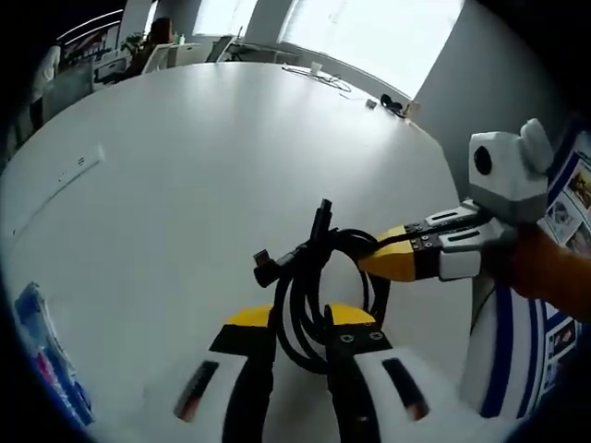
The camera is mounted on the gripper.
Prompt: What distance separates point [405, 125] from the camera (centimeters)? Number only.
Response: 87.2

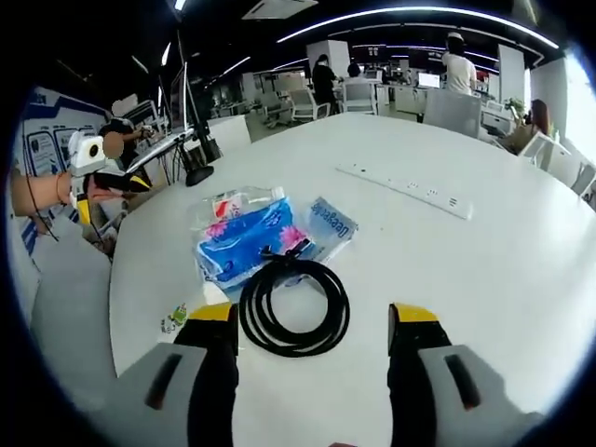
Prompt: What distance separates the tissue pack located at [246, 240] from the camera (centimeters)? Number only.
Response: 23.3

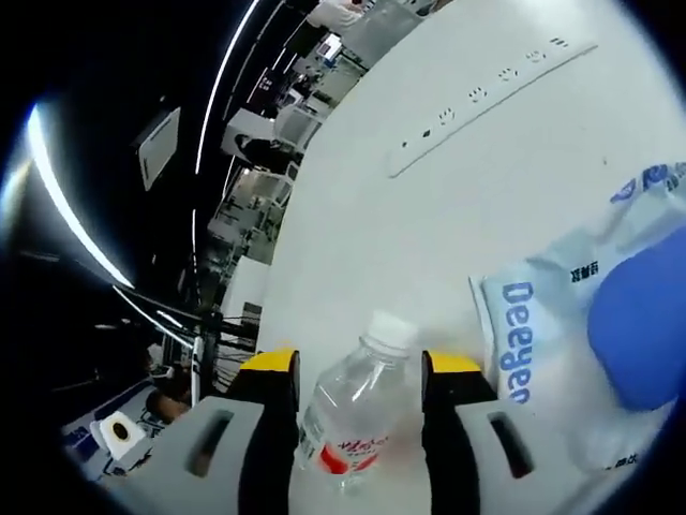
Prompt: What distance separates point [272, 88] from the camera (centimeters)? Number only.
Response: 249.5

